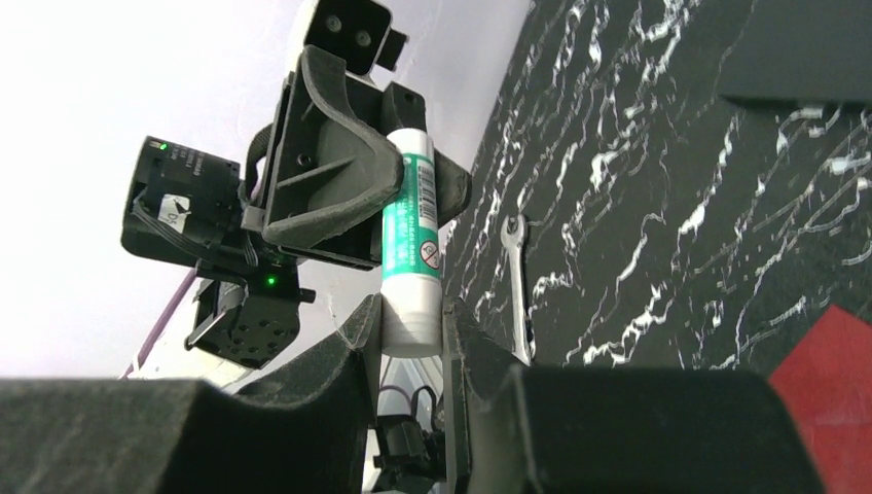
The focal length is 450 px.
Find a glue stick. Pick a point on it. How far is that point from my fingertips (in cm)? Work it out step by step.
Where the fingertips would meet: pixel (413, 304), depth ~ 14.9 cm
Glue stick: pixel (409, 226), depth ~ 15.1 cm
Ahead = object depth - fingertip depth = 15.1 - 14.9 = 0.2 cm
Right of the fingertips ~ -0.1 cm
Down from the fingertips ~ -2.6 cm
Distance = sqrt(ahead**2 + right**2 + down**2) = sqrt(0.2**2 + (-0.1)**2 + (-2.6)**2) = 2.6 cm
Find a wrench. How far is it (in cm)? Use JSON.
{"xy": [513, 236], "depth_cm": 57.7}
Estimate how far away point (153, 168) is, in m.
0.246
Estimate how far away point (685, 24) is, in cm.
40.4
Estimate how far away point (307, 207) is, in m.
0.194
